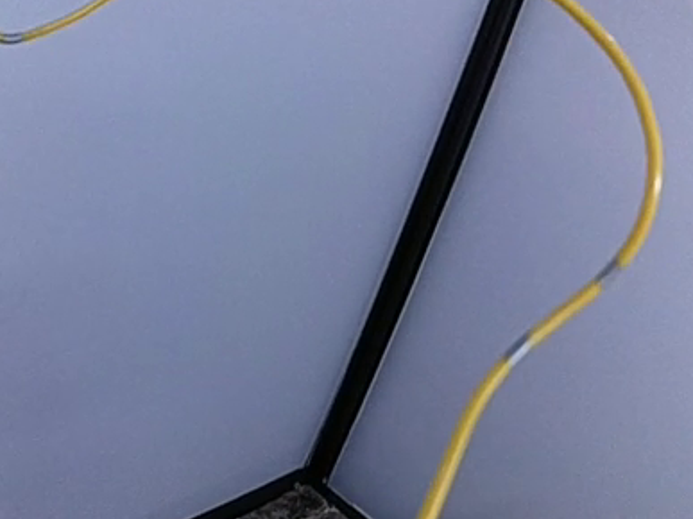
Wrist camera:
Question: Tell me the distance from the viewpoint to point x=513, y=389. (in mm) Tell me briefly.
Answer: I'd say 732 millimeters.

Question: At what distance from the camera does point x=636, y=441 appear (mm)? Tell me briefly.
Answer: About 636 millimeters from the camera.

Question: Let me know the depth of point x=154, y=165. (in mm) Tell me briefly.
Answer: The camera is 450 millimeters from point x=154, y=165.

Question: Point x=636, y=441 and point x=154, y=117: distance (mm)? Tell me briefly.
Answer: That's roughly 607 millimeters.

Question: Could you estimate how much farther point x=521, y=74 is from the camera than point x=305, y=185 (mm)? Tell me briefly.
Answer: Roughly 98 millimeters farther from the camera.

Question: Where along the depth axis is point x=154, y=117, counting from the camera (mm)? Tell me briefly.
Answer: The depth is 429 millimeters.

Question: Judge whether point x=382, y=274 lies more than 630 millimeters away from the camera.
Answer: Yes

